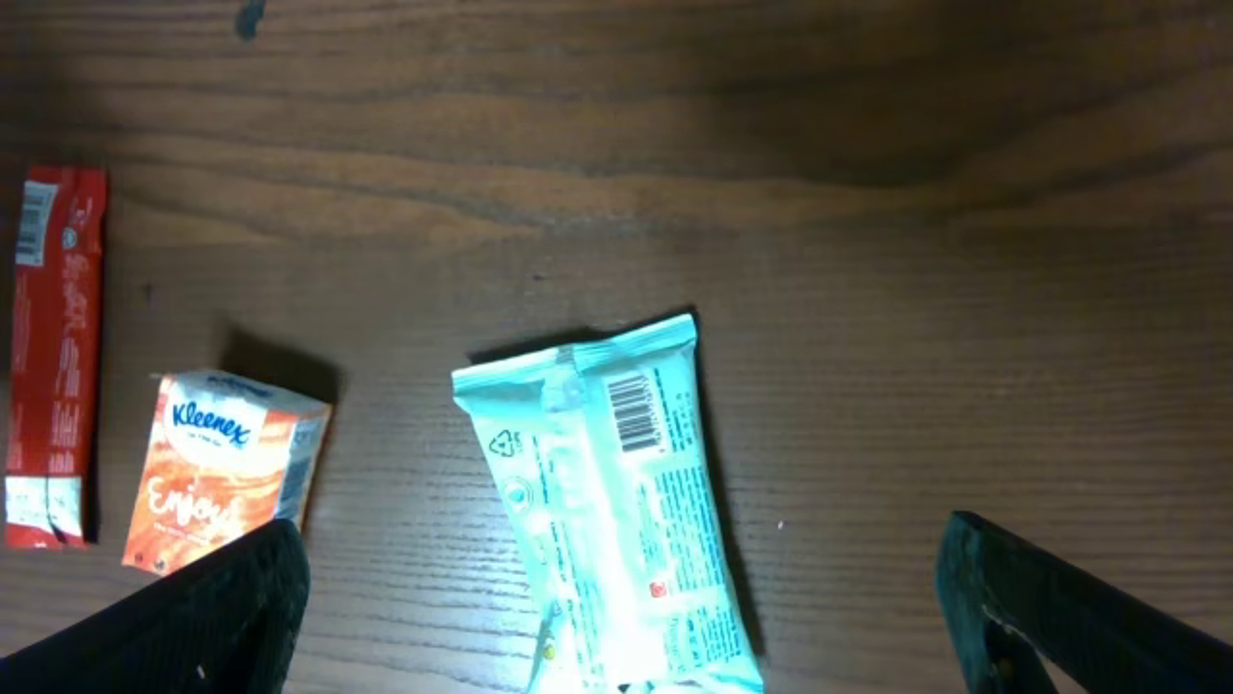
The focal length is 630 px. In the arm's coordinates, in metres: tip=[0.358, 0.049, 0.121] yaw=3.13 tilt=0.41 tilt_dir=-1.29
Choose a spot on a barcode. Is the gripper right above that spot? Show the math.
Barcode: at (630, 396)
Going straight down, the gripper lands at: (653, 440)
Error right in the image ≈ -0.008 m
Error up in the image ≈ 0.014 m
Image right, in the arm's axes = (cos(yaw), sin(yaw)) = (cos(3.13), sin(3.13)) = (-1.000, 0.012)
Image up, in the arm's axes = (-sin(yaw), cos(yaw)) = (-0.012, -1.000)
Move = error right * image right + error up * image up = -0.008 * (-1.000, 0.012) + 0.014 * (-0.012, -1.000) = (0.008, -0.014) m
New position = tip + move = (0.358, 0.049) + (0.008, -0.014) = (0.366, 0.035) m
Length of the move = sqrt(0.008^2 + (-0.014)^2) = 0.016 m
Lined up (within 0.02 m)? 0.016 < 0.02, so yes
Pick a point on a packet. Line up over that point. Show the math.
Packet: at (237, 430)
Going straight down, the gripper lands at: (653, 440)
Error right in the image ≈ -0.141 m
Error up in the image ≈ -0.001 m
Image right, in the arm's axes = (cos(yaw), sin(yaw)) = (cos(3.13), sin(3.13)) = (-1.000, 0.012)
Image up, in the arm's axes = (-sin(yaw), cos(yaw)) = (-0.012, -1.000)
Move = error right * image right + error up * image up = -0.141 * (-1.000, 0.012) + (-0.001) * (-0.012, -1.000) = (0.141, -0.001) m
New position = tip + move = (0.358, 0.049) + (0.141, -0.001) = (0.499, 0.048) m
Length of the move = sqrt(0.141^2 + (-0.001)^2) = 0.141 m
Lined up before moving (within 0.02 m)? 0.141 >= 0.02, so no
